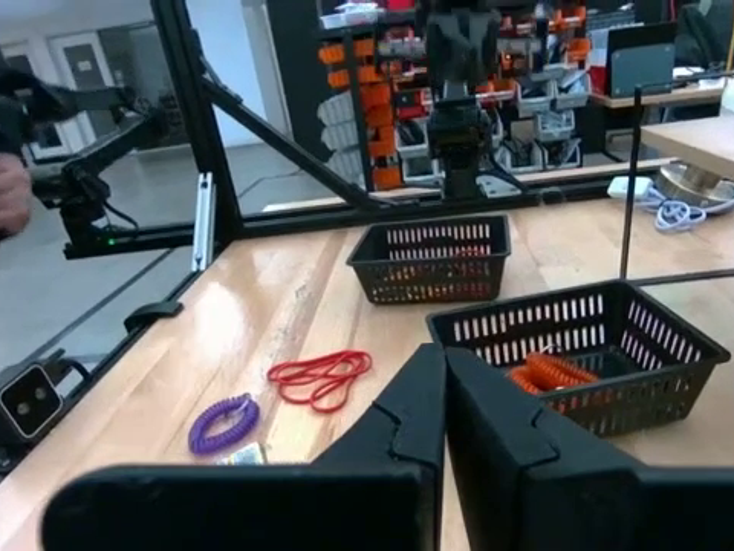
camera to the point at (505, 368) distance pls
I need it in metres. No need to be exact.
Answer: about 0.37 m
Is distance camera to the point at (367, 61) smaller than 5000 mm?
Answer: yep
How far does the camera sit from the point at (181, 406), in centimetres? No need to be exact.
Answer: about 40 cm
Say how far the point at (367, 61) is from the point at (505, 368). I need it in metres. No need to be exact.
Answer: about 2.42 m
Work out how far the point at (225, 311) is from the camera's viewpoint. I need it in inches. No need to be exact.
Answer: about 22 in
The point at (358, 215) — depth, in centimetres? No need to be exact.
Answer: about 74 cm
